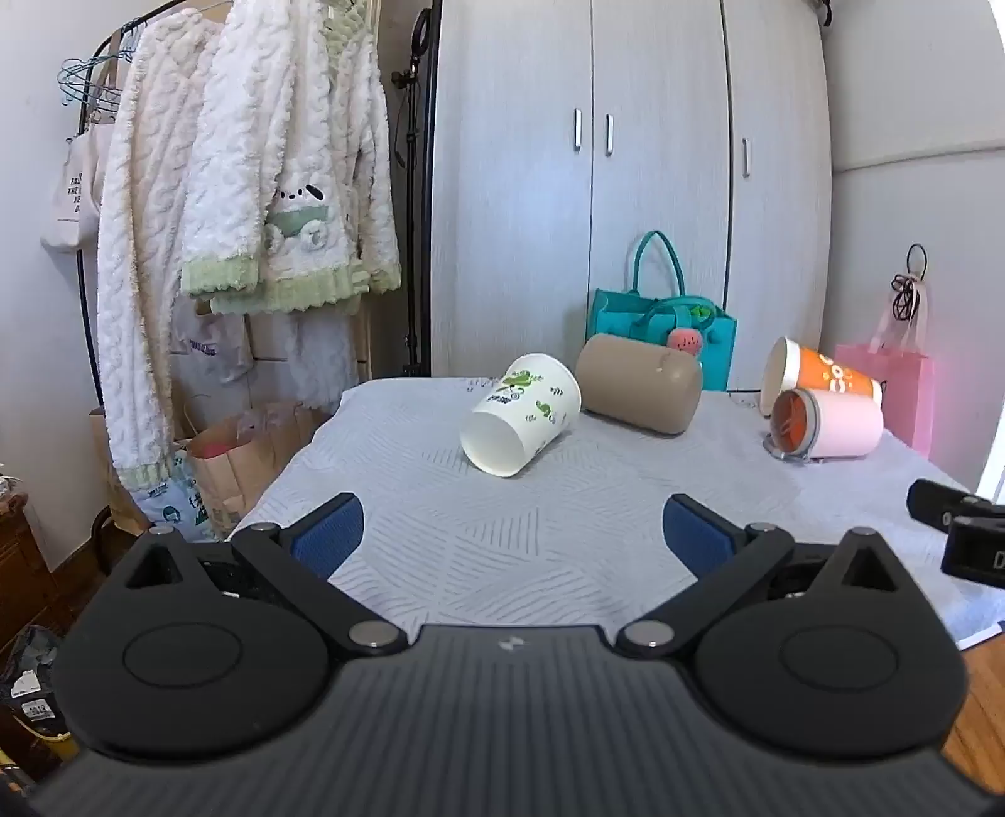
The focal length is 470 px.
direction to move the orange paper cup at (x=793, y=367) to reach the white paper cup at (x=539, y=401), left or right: left
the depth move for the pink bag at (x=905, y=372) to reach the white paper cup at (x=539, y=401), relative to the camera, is closer
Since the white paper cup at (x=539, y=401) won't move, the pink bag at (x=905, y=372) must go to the left in the image to meet it.
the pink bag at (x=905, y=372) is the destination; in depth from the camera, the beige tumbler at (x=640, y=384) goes farther
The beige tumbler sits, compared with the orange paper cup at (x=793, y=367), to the left in the photo.
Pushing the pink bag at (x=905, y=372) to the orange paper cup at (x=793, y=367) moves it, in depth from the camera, closer
